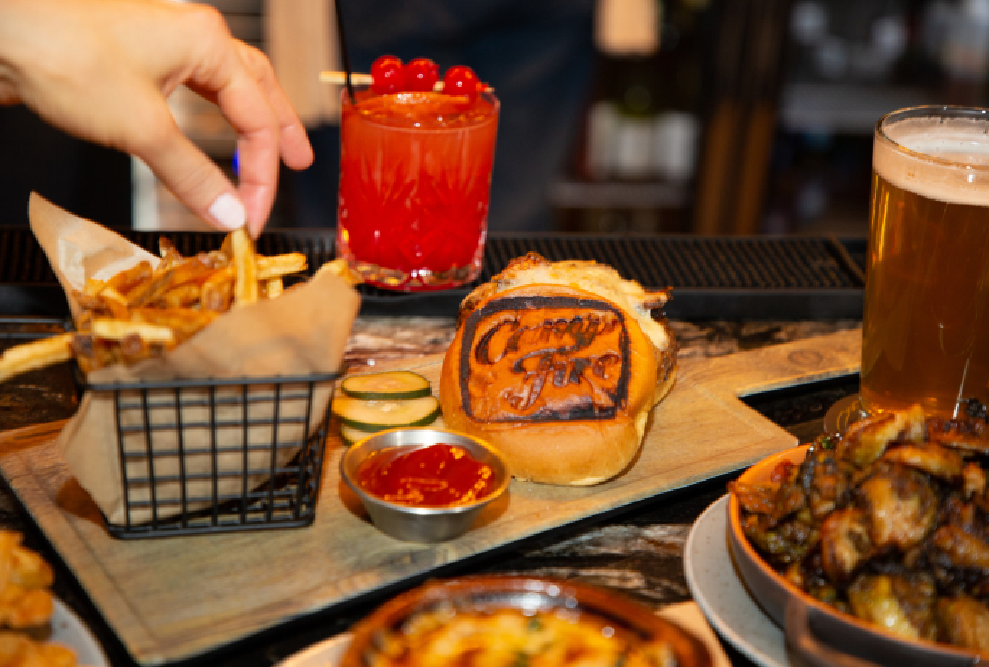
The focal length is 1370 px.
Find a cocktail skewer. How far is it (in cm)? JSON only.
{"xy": [368, 80], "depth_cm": 76.5}
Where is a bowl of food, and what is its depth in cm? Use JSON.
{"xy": [423, 481], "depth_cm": 54.8}
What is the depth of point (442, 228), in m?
0.760
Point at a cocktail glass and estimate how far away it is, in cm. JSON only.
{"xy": [416, 186], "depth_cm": 75.3}
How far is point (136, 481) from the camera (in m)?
0.530
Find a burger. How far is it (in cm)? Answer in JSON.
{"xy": [559, 368], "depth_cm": 60.3}
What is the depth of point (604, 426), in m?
0.583
